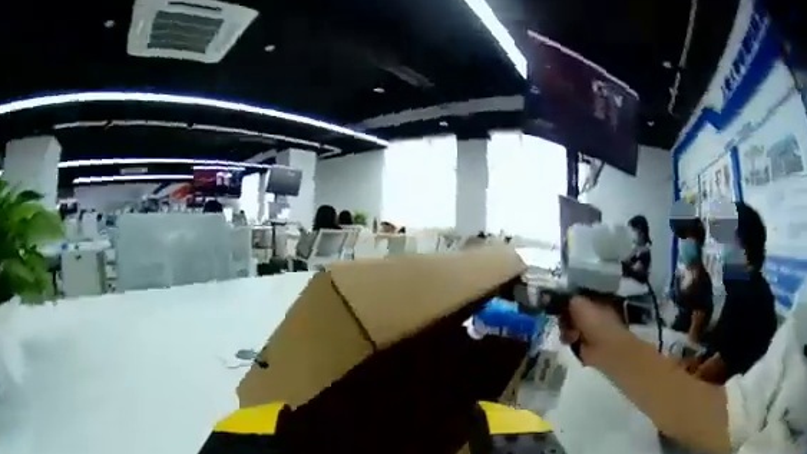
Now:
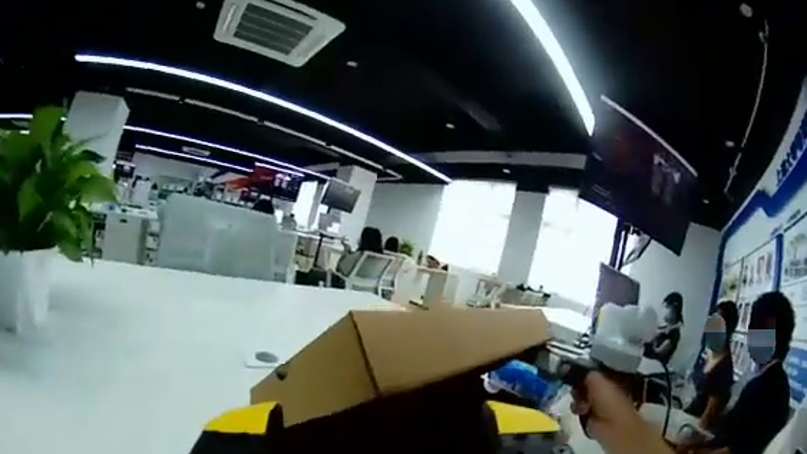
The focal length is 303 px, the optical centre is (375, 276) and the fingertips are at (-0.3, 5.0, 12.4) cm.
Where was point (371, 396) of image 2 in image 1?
[372, 352]
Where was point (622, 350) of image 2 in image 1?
[601, 270]
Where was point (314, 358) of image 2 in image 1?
[295, 328]
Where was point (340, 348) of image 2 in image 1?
[321, 309]
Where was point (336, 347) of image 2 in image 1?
[315, 308]
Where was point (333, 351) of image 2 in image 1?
[313, 314]
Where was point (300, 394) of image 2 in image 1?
[289, 375]
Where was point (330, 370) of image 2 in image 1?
[316, 334]
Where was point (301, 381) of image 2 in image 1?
[287, 357]
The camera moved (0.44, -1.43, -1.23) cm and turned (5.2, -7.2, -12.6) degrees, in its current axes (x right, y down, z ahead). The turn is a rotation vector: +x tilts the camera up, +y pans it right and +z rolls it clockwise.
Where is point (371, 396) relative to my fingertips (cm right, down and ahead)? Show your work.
Same point in image 1: (372, 352)
Lens distortion: too large to triangulate
Estimated depth ≈ 11.3 cm
Right of the camera ≈ -0.2 cm
Down from the camera ≈ 4.8 cm
From the fingertips = (right, down, depth) - fingertips = (-0.2, 4.8, 11.3) - (-0.3, 5.0, 12.4) = (0.1, -0.2, -1.1) cm
Between the fingers? yes
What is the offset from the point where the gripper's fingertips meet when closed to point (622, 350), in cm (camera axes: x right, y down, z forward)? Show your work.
Same point in image 1: (601, 270)
Lens distortion: too large to triangulate
Estimated depth ≈ 22.1 cm
Right of the camera ≈ 24.8 cm
Down from the camera ≈ 7.4 cm
From the fingertips = (right, down, depth) - fingertips = (24.8, 7.4, 22.1) - (-0.3, 5.0, 12.4) = (25.1, 2.4, 9.7) cm
Between the fingers? no
